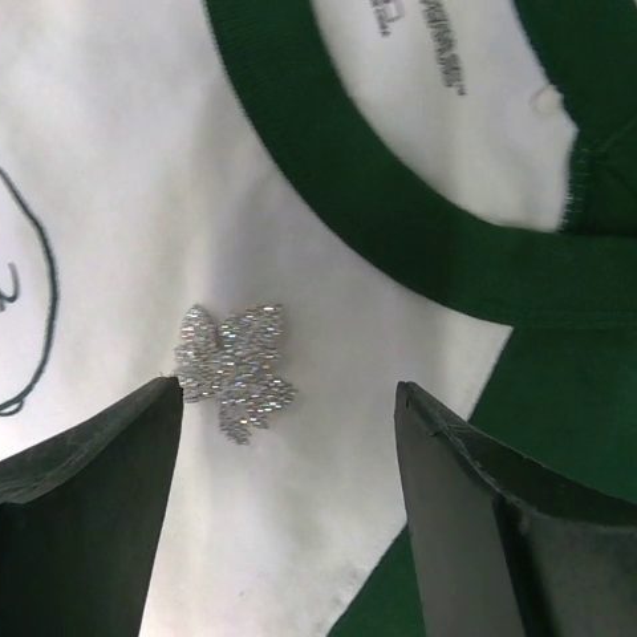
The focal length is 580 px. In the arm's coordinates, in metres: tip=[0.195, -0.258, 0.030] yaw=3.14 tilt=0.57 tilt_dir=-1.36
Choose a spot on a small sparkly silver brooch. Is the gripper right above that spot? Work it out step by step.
Small sparkly silver brooch: at (228, 357)
Going straight down, the gripper lands at: (296, 365)
Offset right in the image: about -0.020 m
Offset up in the image: about 0.001 m
Image right, in the arm's axes = (cos(yaw), sin(yaw)) = (cos(3.14), sin(3.14)) = (-1.000, 0.002)
Image up, in the arm's axes = (-sin(yaw), cos(yaw)) = (-0.002, -1.000)
Move = offset right * image right + offset up * image up = -0.020 * (-1.000, 0.002) + 0.001 * (-0.002, -1.000) = (0.020, -0.001) m
Goal = tip + move = (0.195, -0.258) + (0.020, -0.001) = (0.215, -0.259) m
Length of the move = sqrt(0.020^2 + (-0.001)^2) = 0.02002 m
Lined up (within 0.02 m)? 0.02002 >= 0.02, so no
